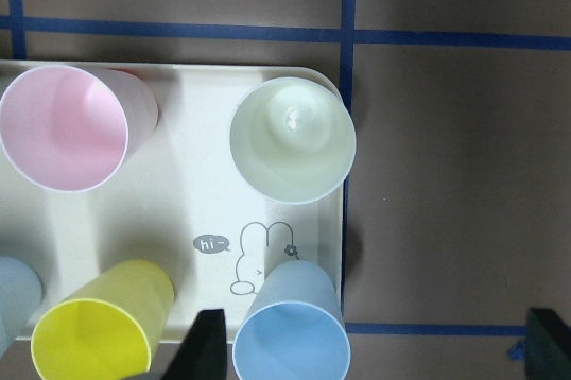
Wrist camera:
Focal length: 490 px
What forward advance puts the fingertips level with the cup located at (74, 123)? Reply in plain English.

That'd be 190mm.

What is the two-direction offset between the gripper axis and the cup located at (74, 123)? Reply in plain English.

The gripper should go 201mm left and 49mm up.

